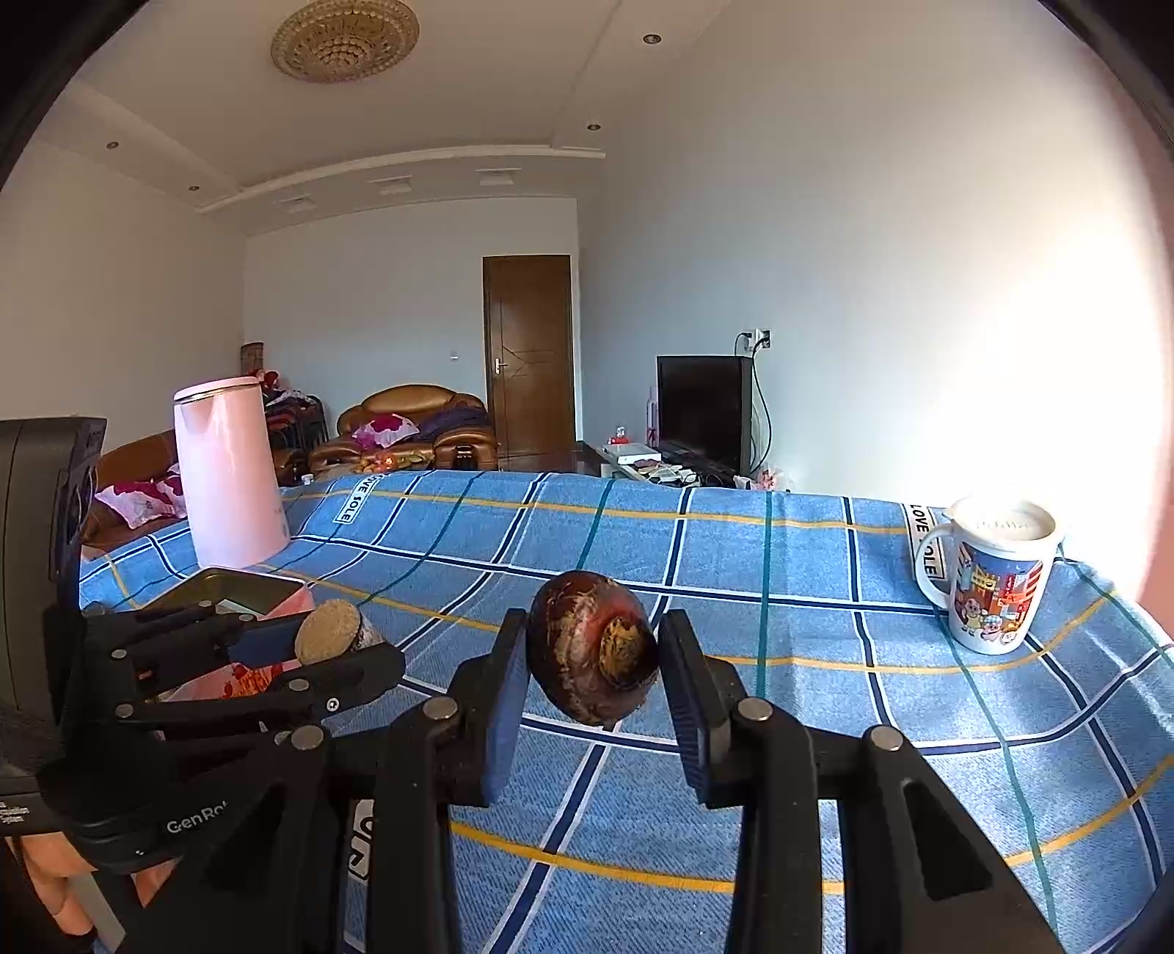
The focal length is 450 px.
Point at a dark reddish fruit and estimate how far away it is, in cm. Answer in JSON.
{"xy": [591, 650], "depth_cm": 10.4}
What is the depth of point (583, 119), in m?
2.35
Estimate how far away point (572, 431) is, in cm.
465.4
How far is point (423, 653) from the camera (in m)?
0.28
